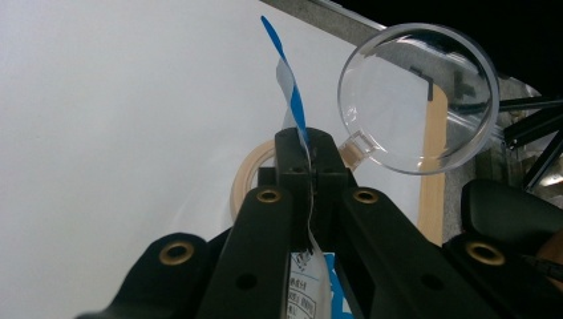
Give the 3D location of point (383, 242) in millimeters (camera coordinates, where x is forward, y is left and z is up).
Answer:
(61, -22, -18)

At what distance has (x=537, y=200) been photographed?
0.388m

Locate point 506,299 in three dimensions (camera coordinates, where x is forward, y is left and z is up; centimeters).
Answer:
(5.0, -4.0, -2.5)

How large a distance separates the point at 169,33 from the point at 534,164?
4.902 feet

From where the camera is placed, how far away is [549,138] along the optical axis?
1.260 m

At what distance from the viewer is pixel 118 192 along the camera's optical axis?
23.3 cm

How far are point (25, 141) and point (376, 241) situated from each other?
11.16 inches

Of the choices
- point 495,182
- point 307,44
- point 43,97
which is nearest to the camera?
point 43,97

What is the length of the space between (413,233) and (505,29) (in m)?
1.390

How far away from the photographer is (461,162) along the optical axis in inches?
5.50

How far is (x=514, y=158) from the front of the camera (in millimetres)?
1300

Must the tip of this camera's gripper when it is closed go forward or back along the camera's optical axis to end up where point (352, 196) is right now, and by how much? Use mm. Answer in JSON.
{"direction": "back", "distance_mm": 29}

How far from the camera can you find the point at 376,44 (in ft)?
0.493

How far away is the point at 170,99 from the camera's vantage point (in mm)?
279

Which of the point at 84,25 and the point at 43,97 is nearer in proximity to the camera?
the point at 43,97

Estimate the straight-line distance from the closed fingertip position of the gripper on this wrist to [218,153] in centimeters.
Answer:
17.4

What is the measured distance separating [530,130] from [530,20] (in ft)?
1.542

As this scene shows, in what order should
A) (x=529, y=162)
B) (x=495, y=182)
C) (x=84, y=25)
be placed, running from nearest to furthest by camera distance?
(x=84, y=25)
(x=495, y=182)
(x=529, y=162)

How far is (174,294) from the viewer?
5.0 cm

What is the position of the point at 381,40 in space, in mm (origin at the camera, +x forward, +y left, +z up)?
(148, -52, 61)

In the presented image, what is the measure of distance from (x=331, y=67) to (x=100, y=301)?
1.055ft

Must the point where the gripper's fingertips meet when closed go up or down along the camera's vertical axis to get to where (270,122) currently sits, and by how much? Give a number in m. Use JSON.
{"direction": "up", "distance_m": 0.033}

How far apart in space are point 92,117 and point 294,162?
9.24 inches

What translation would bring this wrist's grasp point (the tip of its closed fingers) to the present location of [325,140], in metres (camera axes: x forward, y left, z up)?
(0.010, -0.013, 0.003)

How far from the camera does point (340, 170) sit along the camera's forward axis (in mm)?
91

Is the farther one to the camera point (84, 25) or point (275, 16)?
point (275, 16)
